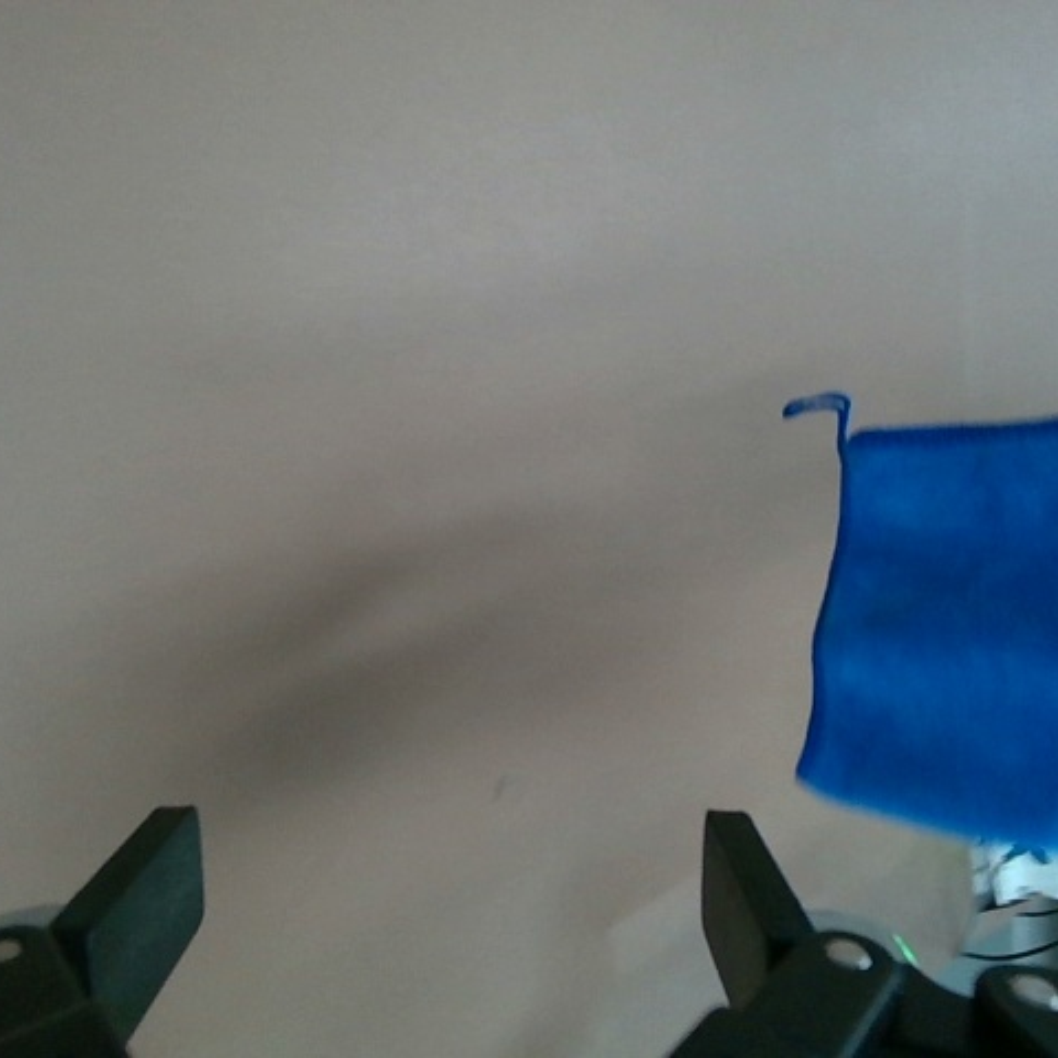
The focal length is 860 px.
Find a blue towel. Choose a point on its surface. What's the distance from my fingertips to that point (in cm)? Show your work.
Where the fingertips would meet: pixel (451, 861), depth: about 16.4 cm
Blue towel: pixel (1010, 644), depth: about 27.9 cm
Forward = object depth - fingertip depth = 27.9 - 16.4 = 11.5 cm
Right of the fingertips: about 17.7 cm
Down from the fingertips: about -2.7 cm
Total distance = sqrt(forward^2 + right^2 + down^2) = sqrt(11.5^2 + 17.7^2 + (-2.7)^2) = 21.3 cm
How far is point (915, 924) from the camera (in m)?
0.965
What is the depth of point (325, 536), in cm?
54.2
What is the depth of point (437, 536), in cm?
58.0
